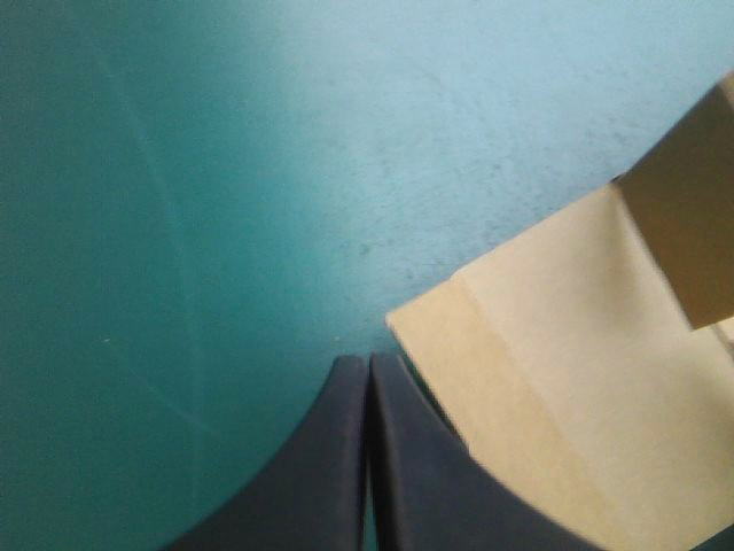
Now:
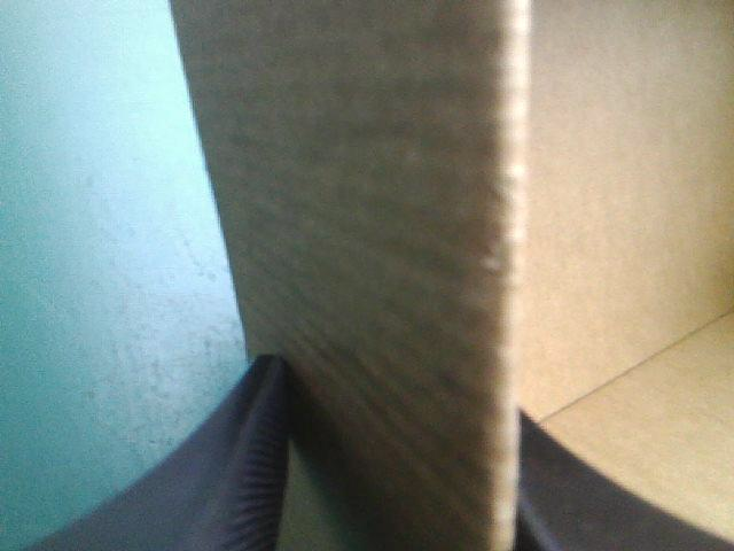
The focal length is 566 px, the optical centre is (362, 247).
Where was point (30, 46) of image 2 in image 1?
out of view
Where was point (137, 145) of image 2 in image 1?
out of view
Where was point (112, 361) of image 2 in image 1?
[528, 136]
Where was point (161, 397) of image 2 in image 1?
[569, 170]
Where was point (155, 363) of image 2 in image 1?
[563, 141]
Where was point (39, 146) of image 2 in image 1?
out of view
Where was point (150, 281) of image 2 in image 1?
[556, 73]
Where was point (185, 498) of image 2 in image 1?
on the gripper
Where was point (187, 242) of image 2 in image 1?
[587, 40]
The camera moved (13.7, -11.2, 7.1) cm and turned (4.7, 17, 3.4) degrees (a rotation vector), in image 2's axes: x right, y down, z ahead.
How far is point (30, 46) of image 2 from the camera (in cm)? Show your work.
Match in image 1: out of view, so can't triangulate
Depth by eye ≈ 37.6 cm
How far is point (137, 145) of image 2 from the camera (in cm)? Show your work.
Match in image 1: out of view, so can't triangulate
Depth by eye ≈ 37.5 cm
